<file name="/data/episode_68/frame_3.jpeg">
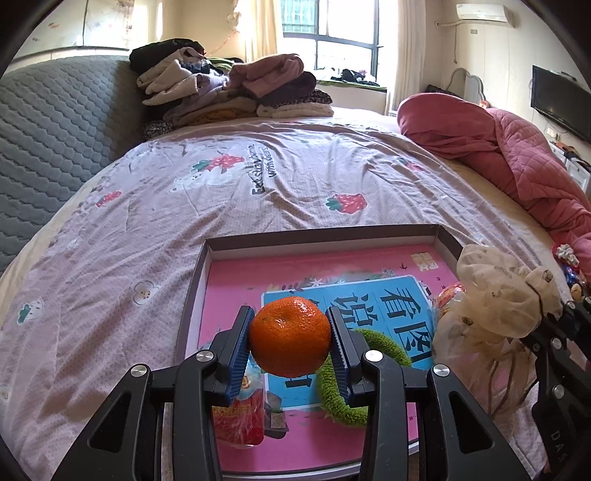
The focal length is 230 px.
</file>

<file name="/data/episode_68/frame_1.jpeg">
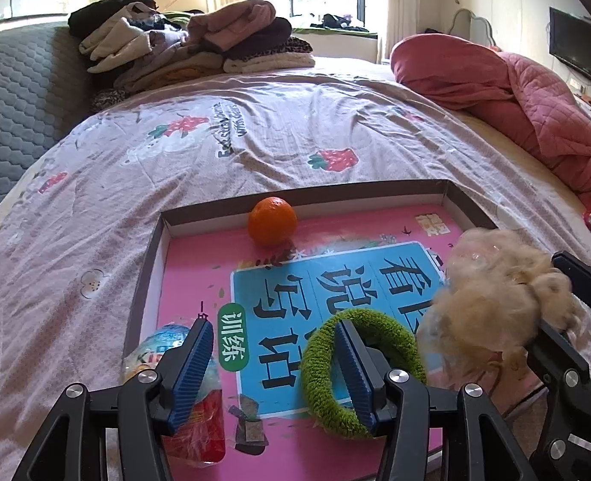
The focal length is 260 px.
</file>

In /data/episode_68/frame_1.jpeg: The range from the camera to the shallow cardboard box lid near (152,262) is 184 mm.
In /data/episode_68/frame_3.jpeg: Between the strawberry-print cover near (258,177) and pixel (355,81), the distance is 2833 mm.
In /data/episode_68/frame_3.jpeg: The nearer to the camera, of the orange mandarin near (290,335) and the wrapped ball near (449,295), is the orange mandarin.
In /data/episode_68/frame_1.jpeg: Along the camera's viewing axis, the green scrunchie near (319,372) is 126 mm out.
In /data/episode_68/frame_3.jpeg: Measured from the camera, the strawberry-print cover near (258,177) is 401 mm away.
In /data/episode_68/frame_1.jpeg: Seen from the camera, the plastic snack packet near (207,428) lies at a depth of 93 mm.
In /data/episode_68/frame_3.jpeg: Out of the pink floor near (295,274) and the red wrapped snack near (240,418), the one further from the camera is the pink floor.
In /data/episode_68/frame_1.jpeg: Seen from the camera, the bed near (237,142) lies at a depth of 359 mm.
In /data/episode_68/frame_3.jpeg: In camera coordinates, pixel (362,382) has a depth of 68 mm.
